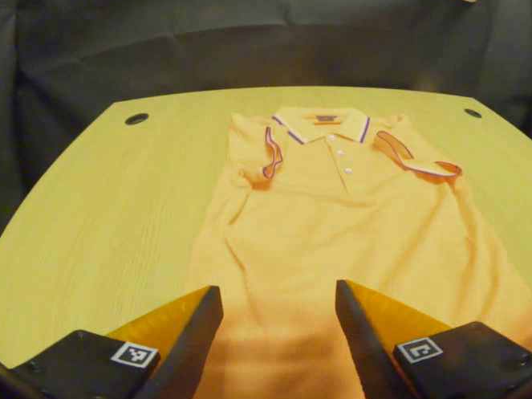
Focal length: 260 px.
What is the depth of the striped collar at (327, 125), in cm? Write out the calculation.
Real size ≈ 15.6 cm
Endpoints: (282, 124), (368, 127)
Size in the image = √((368 − 282)² + (127 − 124)²) = 86 px
Distance from the camera = focal length × real size / size in the image = 260 × 15.6 / 86 = 47.2 cm
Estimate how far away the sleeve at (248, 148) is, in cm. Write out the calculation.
Real size ≈ 8.3 cm
Endpoints: (228, 147), (281, 150)
Size in the image = √((281 − 228)² + (150 − 147)²) = 53 px
Distance from the camera = focal length × real size / size in the image = 260 × 8.3 / 53 = 40.7 cm
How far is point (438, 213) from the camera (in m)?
0.265
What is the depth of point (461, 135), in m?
0.439
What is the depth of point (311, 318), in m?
0.182
